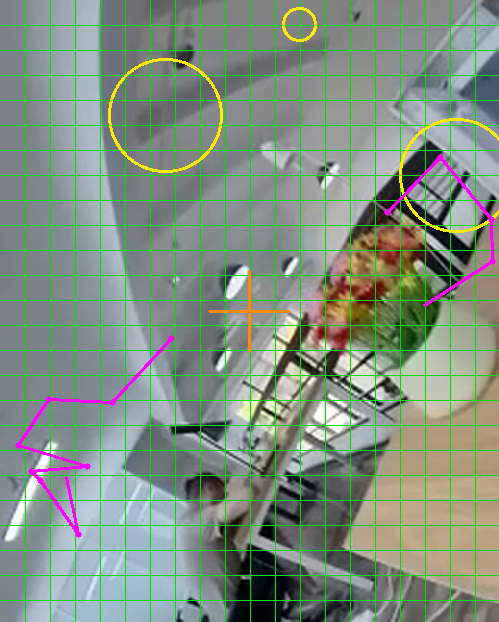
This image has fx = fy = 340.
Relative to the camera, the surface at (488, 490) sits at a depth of 187 mm.
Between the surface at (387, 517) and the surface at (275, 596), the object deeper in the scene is the surface at (275, 596).
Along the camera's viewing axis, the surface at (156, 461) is 4863 mm out.
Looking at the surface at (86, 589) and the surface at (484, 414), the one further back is the surface at (86, 589).
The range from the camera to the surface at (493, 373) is 287 mm.
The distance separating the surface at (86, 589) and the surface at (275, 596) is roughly 4118 mm.
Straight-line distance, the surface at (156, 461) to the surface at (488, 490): 5307 mm.
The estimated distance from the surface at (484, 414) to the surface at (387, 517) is 158 mm.
